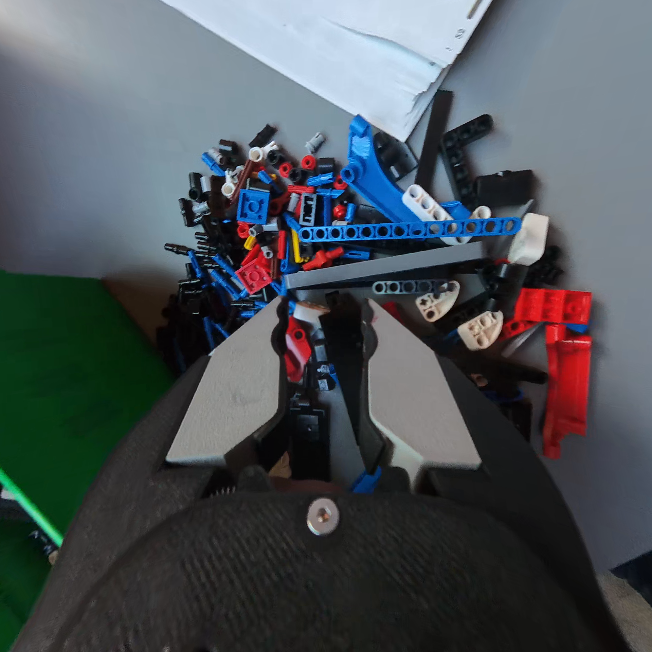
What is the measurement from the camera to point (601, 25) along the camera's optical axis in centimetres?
12.1

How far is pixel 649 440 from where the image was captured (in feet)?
0.496

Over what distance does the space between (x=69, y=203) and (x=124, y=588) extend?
9.20 inches

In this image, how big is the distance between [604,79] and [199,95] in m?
0.202

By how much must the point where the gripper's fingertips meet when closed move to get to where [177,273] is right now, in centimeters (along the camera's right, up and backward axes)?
(-9.8, 1.9, -2.8)

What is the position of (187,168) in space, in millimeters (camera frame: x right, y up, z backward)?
(-84, 95, -165)

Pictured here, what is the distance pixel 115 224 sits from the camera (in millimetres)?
180

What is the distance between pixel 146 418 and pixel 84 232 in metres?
0.185

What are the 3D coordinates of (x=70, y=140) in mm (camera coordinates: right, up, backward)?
(-162, 118, -174)

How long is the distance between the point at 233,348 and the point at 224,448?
3.9 cm

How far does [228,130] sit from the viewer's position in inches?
6.17

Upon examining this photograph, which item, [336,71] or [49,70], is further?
[49,70]

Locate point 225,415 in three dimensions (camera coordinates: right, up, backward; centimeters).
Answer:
(-2.7, -2.4, -7.3)

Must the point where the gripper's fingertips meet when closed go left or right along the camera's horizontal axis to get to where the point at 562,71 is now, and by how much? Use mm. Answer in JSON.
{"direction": "right", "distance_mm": 109}

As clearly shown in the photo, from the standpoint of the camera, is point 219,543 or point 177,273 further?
point 177,273

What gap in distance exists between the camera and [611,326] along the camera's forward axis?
144mm

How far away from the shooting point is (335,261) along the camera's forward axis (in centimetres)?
15.7

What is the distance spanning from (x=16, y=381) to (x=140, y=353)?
0.215ft

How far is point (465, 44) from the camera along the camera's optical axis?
0.428 feet

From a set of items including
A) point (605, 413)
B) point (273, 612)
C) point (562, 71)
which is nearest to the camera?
point (273, 612)

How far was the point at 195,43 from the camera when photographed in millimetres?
150

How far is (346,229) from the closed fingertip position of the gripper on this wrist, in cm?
3.8

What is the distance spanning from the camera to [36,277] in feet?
0.493

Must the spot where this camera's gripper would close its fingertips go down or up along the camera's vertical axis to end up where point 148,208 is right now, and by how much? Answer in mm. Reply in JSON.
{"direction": "up", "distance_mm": 60}

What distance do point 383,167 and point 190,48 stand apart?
4.97 inches

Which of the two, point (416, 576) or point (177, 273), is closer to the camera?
point (416, 576)

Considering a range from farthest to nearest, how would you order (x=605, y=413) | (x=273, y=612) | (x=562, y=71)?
(x=605, y=413) → (x=562, y=71) → (x=273, y=612)
